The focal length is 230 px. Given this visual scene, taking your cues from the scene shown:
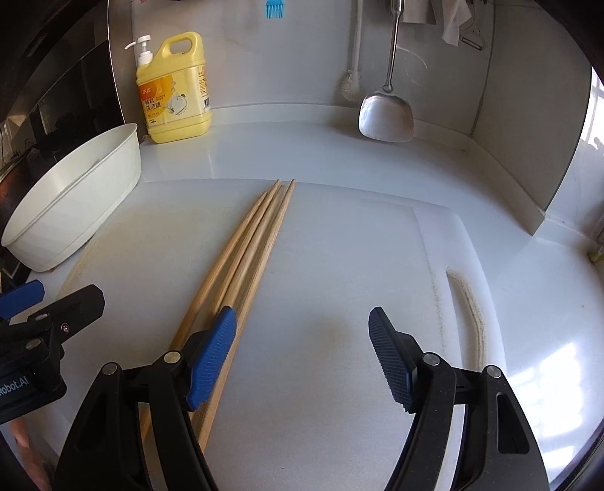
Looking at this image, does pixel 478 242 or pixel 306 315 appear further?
pixel 478 242

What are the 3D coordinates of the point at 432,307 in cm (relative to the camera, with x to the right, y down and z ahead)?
(8.8, 3.4, 13.8)

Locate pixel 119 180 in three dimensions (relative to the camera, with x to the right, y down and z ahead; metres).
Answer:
(-0.220, -0.092, 0.200)

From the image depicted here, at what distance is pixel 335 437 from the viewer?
9.0cm

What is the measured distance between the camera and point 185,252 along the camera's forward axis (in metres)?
0.165

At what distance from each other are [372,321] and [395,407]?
0.171ft

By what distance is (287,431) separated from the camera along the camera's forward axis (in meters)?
0.092

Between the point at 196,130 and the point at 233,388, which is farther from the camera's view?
the point at 196,130

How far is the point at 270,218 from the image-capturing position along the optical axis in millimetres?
186

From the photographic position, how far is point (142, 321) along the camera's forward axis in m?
0.125

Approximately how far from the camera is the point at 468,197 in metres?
0.253

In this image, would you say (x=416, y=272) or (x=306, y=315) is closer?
(x=306, y=315)

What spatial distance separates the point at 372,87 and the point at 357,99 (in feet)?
0.131

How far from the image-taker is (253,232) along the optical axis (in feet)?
0.565

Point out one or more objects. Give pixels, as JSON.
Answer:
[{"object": "basin", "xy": [76, 196]}]

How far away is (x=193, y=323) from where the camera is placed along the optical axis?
12.6cm

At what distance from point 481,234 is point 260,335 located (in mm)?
249

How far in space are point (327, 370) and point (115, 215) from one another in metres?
0.268
